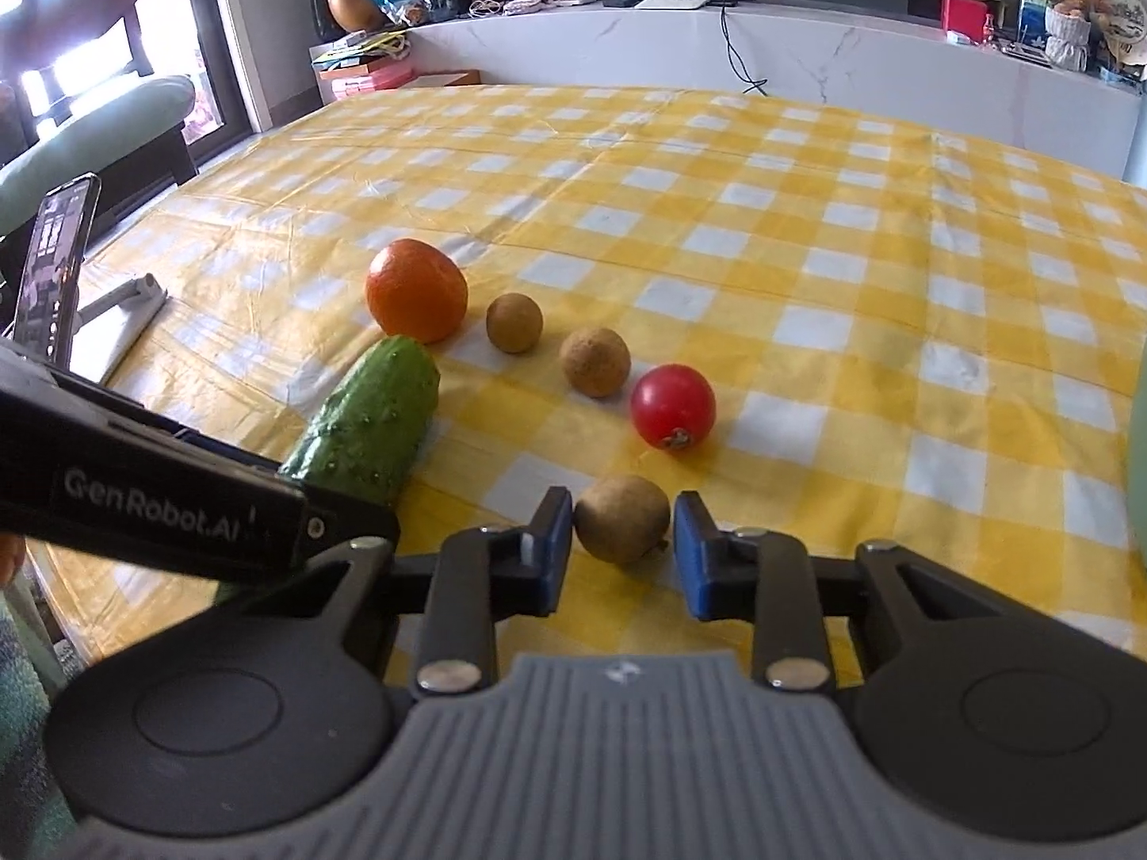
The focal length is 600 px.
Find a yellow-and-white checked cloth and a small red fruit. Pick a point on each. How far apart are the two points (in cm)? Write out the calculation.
Yellow-and-white checked cloth: at (913, 318), depth ≈ 24.4 cm
Small red fruit: at (671, 403), depth ≈ 19.1 cm
Offset in the image plane ≈ 11.9 cm
Depth offset = 24.4 - 19.1 = 5.3 cm
Distance = √(offset in the image plane² + depth offset²) = √(11.9² + 5.3²) = 13.0 cm
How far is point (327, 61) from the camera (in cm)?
189.5
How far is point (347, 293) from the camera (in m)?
0.294
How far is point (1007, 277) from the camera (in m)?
0.264
